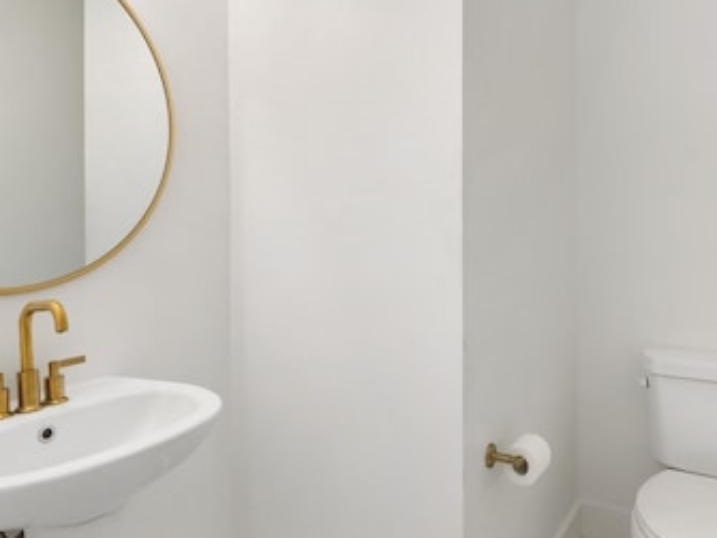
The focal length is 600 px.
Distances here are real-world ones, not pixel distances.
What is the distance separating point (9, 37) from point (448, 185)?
95 cm

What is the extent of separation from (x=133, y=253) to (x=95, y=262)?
10 centimetres

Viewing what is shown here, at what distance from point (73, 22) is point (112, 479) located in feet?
3.07

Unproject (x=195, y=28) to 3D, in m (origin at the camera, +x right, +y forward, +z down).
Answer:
(-0.41, 1.54, -0.62)

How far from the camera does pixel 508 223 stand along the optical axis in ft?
4.83

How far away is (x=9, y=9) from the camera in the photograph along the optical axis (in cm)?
124

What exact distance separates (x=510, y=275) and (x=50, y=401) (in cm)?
104

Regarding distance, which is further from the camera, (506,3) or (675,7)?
(675,7)

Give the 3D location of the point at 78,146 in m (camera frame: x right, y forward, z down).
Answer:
(-0.61, 1.37, -0.28)

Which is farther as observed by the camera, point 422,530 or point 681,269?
point 681,269

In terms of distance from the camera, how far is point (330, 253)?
1.48m

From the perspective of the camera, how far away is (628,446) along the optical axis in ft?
6.60

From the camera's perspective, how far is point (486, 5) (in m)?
1.31

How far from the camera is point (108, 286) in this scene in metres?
1.43

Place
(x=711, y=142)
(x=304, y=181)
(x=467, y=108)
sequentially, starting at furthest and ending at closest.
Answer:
1. (x=711, y=142)
2. (x=304, y=181)
3. (x=467, y=108)

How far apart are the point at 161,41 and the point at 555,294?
4.30ft

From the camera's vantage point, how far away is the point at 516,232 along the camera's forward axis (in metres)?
1.53

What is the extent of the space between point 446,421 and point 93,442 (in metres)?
0.72

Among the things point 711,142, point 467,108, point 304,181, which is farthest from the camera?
point 711,142

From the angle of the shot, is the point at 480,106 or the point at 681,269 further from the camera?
the point at 681,269

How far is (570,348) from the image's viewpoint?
200cm

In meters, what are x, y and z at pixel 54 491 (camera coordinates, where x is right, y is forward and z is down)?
(-0.46, 1.00, 0.33)

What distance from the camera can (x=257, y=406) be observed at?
65.7 inches
